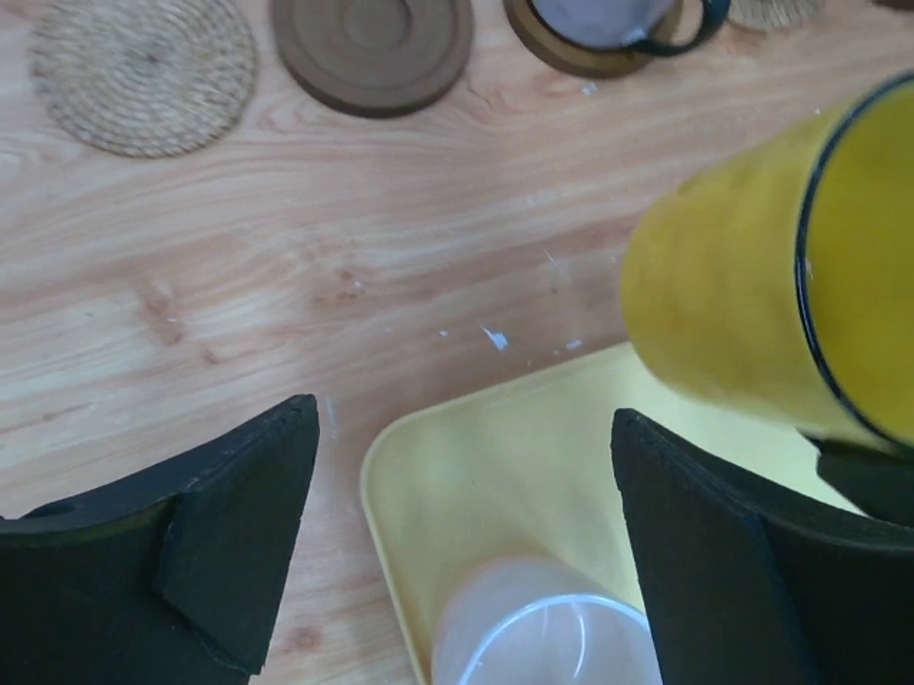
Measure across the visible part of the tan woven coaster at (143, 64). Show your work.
Real size ~ 10.7 cm
Edges: (32, 79), (254, 79)
Apparent size = 254 - 32 = 222 px
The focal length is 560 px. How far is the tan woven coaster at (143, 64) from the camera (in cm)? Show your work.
Distance = focal length * real size / apparent size = 560 * 10.7 / 222 = 27.0 cm
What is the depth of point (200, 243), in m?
0.28
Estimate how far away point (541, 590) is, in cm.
20.3
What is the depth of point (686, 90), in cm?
33.5
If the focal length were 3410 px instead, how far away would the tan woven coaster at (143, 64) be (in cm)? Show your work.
Distance = focal length * real size / apparent size = 3410 * 10.7 / 222 = 164.4 cm
